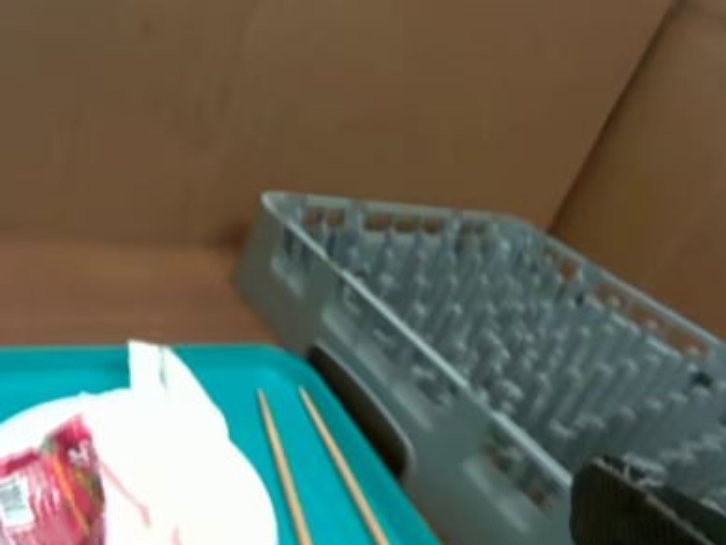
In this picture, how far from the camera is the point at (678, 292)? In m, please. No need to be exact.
about 0.98 m
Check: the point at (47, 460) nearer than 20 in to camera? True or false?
true
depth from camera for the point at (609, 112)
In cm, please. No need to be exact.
about 104 cm
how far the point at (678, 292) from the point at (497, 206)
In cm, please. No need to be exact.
about 30 cm
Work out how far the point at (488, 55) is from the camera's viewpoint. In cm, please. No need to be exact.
about 81 cm
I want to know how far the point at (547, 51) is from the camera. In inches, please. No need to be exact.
about 34 in
